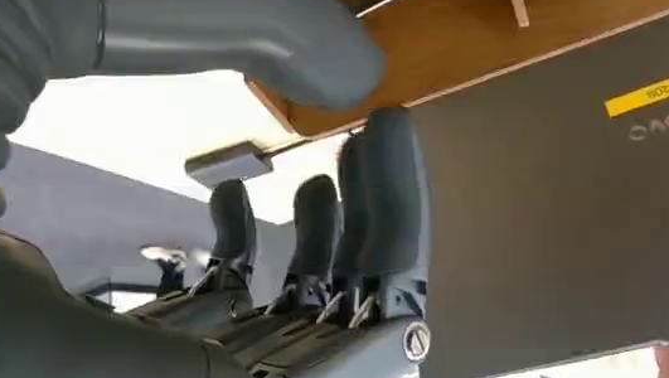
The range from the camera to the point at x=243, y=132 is 20in.
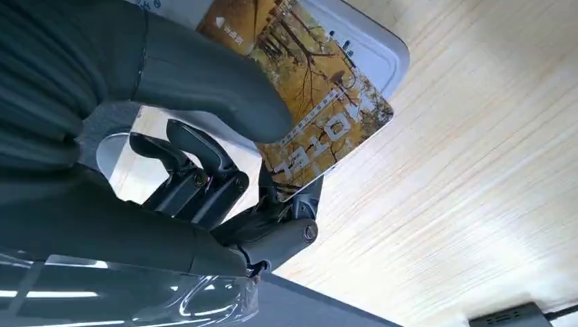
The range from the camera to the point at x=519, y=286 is 12in.
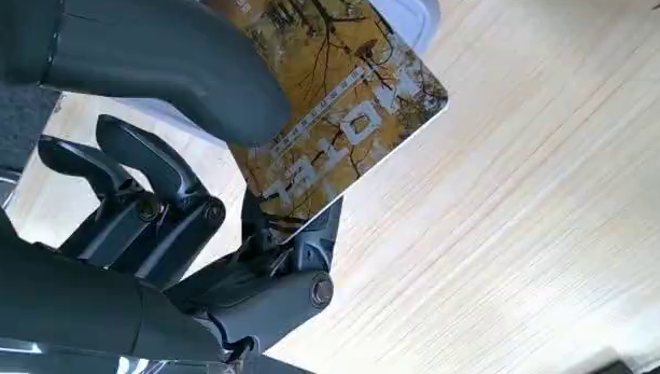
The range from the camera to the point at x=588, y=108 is 9in.
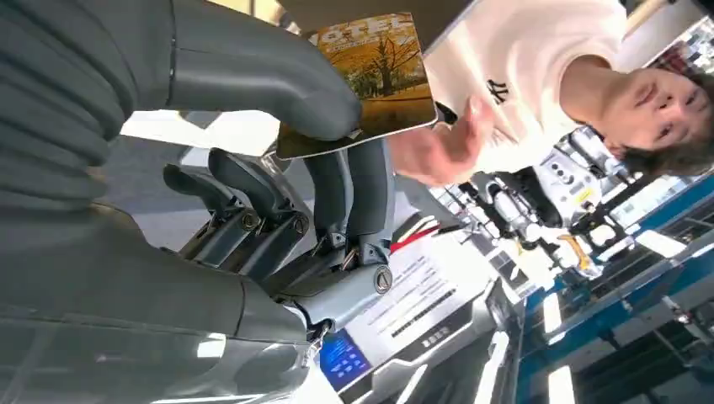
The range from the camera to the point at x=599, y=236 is 75in.
